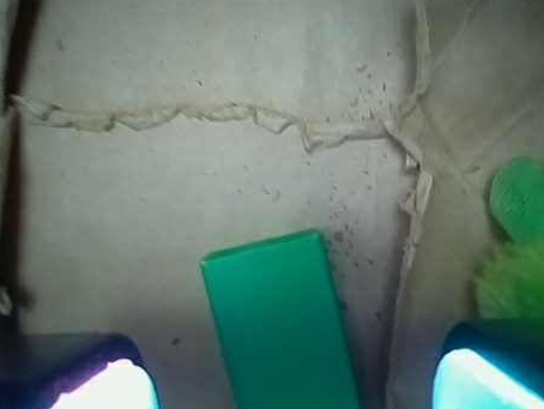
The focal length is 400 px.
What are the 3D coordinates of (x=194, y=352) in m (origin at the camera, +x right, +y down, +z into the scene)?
(-0.020, 0.038, 0.102)

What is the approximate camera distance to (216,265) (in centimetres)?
9.1

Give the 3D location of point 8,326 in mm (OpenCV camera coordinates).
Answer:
(-71, 33, 103)

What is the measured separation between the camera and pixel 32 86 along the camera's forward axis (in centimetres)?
10.5

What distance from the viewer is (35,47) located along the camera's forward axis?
0.344 feet

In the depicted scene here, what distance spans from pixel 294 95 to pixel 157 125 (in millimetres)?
37

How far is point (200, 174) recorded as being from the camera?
0.350 feet

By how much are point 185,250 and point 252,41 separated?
0.06m

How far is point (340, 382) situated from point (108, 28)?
0.353 feet

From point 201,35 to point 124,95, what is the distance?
0.086 feet

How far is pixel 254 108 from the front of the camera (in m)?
0.11

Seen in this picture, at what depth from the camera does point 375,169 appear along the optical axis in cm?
10.5

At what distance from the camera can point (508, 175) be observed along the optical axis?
0.324 feet

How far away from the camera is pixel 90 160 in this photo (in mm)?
107

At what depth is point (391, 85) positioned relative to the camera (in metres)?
0.10

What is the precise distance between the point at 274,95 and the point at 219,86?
0.01 metres

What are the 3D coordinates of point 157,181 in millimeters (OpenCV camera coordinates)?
(-31, -6, 107)
